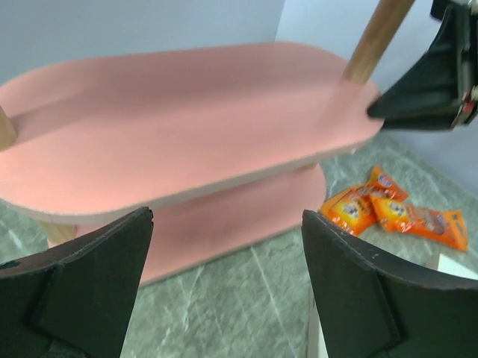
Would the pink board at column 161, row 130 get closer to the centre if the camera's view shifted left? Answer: yes
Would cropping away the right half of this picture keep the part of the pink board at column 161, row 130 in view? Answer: yes
